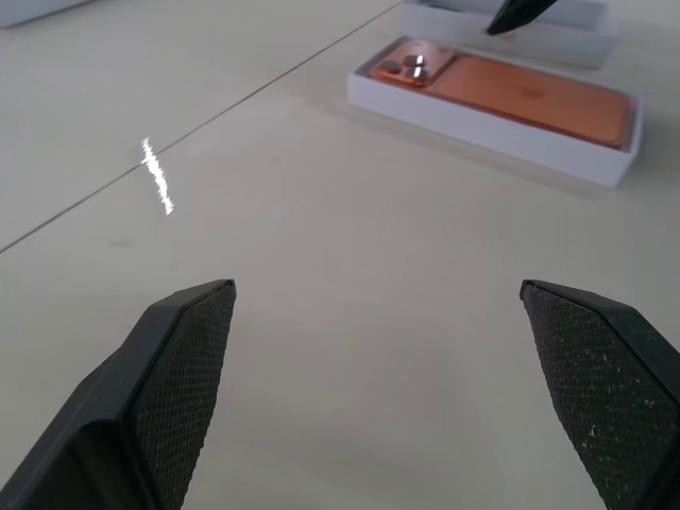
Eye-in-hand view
depth reading for the orange phone at column 513, row 94 (millimeters): 269
depth reading for the spot at column 164, row 488 (millimeters): 63
camera depth of the white box at column 499, row 135 (millimeters): 253
